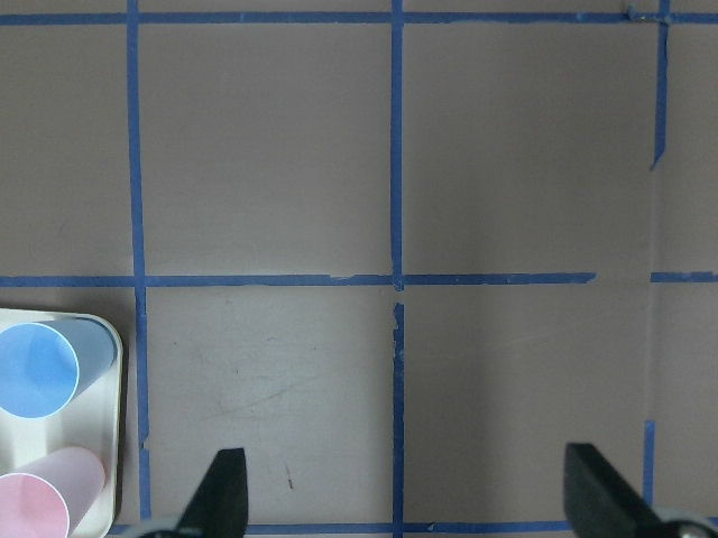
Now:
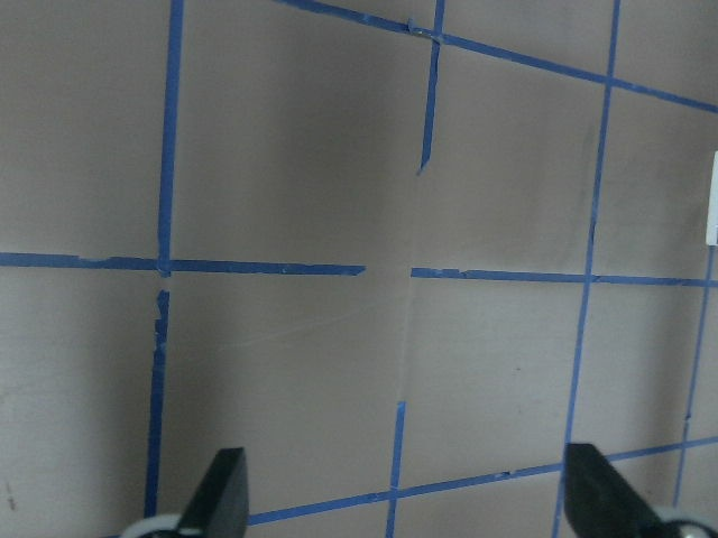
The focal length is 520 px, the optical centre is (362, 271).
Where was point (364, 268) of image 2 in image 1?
[594, 275]
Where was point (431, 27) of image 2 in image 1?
[655, 9]
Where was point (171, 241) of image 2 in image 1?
[402, 258]
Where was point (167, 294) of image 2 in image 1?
[402, 306]
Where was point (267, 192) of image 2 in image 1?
[488, 205]
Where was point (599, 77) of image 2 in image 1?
out of view
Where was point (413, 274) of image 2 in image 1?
[653, 279]
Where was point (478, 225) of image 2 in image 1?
out of view
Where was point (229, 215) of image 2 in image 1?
[453, 231]
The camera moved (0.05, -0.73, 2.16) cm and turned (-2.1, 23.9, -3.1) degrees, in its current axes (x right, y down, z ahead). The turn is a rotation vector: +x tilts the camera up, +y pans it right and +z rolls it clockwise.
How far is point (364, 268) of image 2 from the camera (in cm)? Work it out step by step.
Match in image 1: (594, 275)
Lens distortion: small
Without the rotation = (594, 275) rotated by (2.1, -23.9, 3.1) degrees = (363, 262)
Disparity in y = 262 - 268 = -6 px, too small to triangulate
Depth: about 51.2 cm
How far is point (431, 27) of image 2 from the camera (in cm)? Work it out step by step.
Match in image 1: (655, 9)
Lens distortion: small
Without the rotation = (655, 9) rotated by (2.1, -23.9, 3.1) degrees = (427, 30)
Disparity in x = 427 - 431 = -4 px, too small to triangulate
Depth: about 51.8 cm
